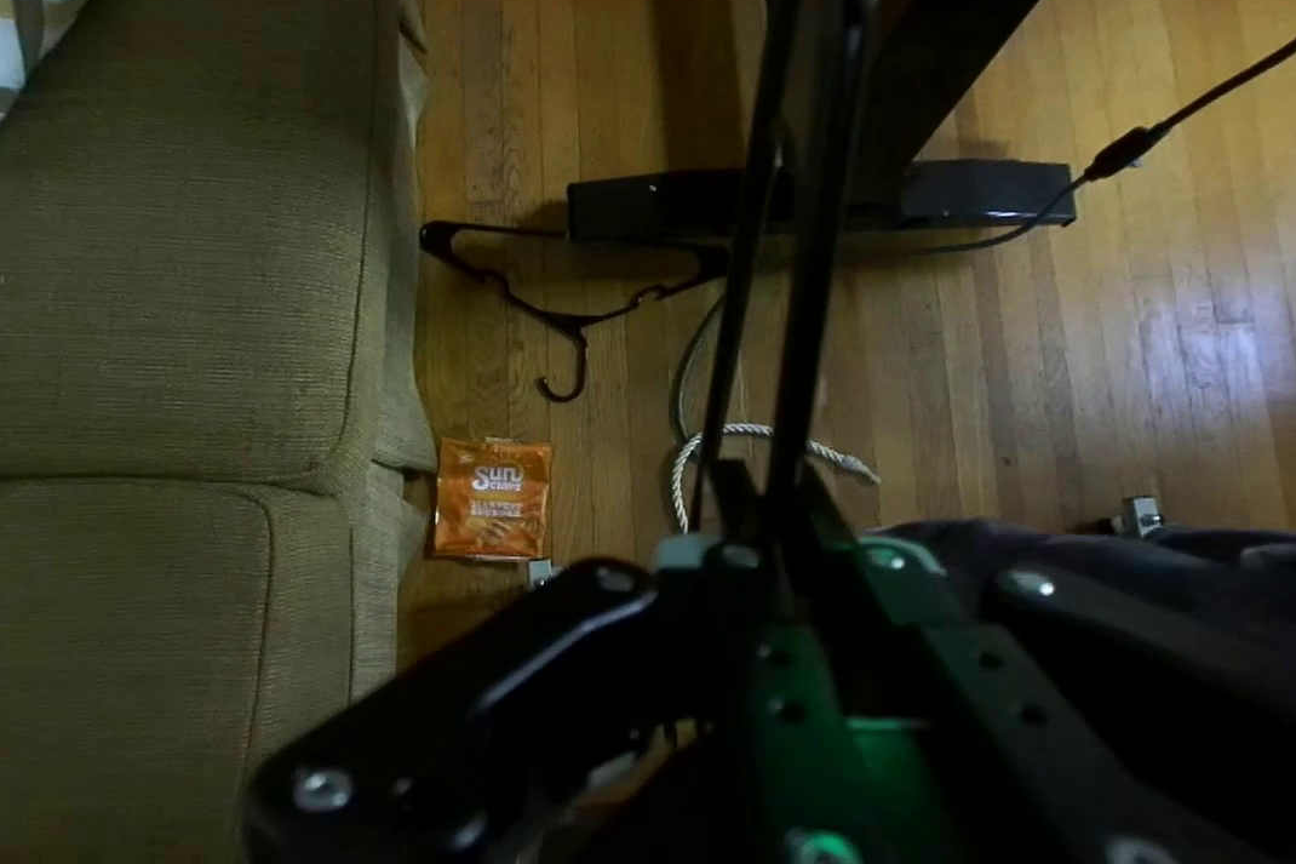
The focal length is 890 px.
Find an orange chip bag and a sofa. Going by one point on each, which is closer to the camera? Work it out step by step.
Orange chip bag: pixel (493, 499), depth ≈ 115.9 cm
Sofa: pixel (119, 355), depth ≈ 68.5 cm
Depths: 68.5 < 115.9
Answer: sofa
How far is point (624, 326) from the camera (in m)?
1.213
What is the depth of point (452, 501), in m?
1.157
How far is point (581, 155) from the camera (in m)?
1.244
